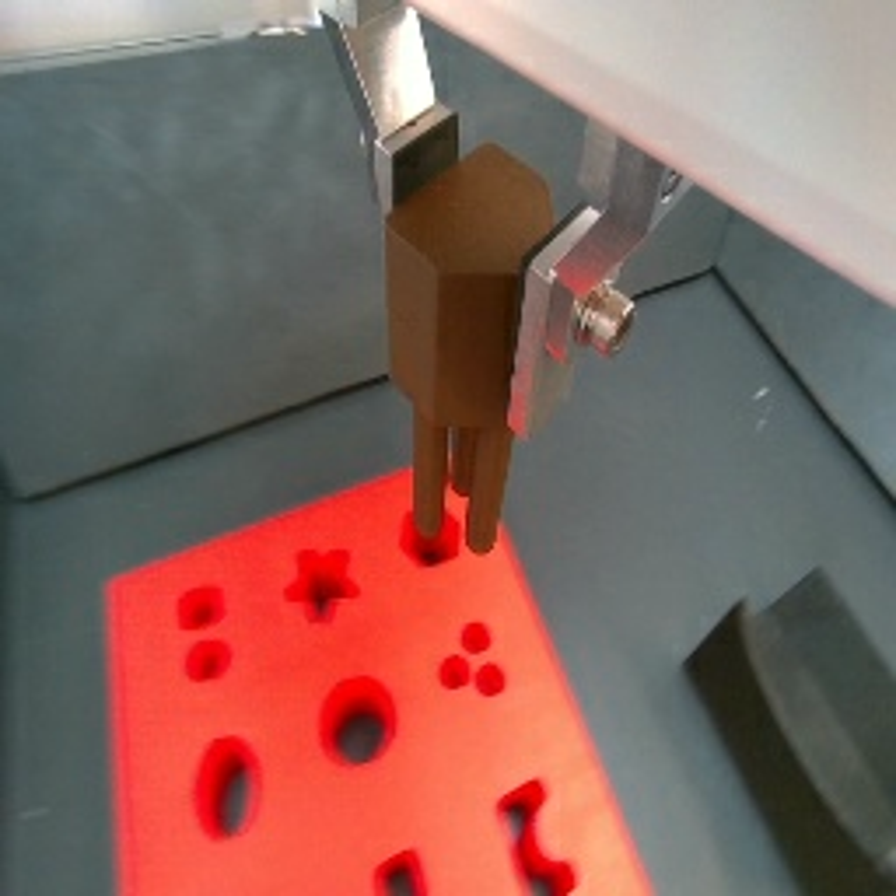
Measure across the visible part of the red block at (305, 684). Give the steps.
Real size ~ 24.7 cm
Opposite edges: (113, 684), (565, 684)
Size in pixels = 565 - 113 = 452 px
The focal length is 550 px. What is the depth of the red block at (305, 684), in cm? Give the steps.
Distance from the camera = focal length * real size / size in pixels = 550 * 24.7 / 452 = 30.1 cm
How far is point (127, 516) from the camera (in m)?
0.39
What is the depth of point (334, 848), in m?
0.26
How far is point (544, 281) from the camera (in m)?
0.11
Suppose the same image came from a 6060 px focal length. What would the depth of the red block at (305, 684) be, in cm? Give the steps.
Distance from the camera = focal length * real size / size in pixels = 6060 * 24.7 / 452 = 331.2 cm
